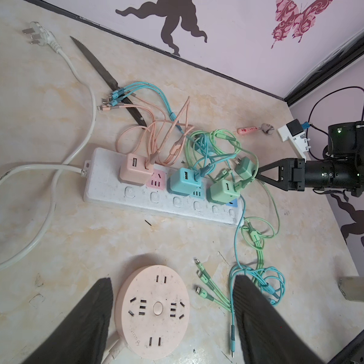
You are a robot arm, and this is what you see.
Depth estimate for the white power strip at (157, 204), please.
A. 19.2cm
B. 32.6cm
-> B
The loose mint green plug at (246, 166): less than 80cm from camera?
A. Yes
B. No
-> A
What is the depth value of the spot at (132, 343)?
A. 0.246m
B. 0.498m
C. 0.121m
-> A
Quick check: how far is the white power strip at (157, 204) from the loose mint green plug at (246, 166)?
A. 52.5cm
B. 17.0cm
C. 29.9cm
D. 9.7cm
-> B
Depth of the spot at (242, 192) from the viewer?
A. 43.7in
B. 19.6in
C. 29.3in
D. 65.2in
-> B
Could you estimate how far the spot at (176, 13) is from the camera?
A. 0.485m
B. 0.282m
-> A
